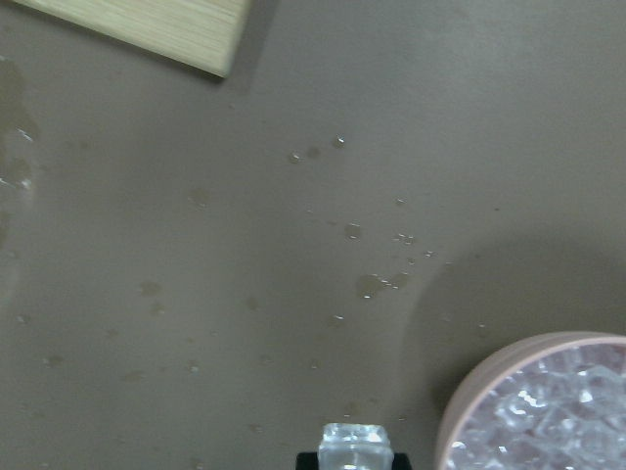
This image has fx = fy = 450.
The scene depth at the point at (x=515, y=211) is 0.34 m.
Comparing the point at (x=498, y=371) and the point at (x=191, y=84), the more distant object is the point at (x=191, y=84).
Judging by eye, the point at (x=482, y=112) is 0.34 m from the camera.
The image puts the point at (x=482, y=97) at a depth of 0.34 m.
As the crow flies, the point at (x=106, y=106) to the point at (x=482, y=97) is 0.29 m.
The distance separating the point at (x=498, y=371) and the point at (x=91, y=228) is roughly 0.32 m.
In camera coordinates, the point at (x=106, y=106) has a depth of 0.36 m.
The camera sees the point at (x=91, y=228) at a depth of 0.37 m.
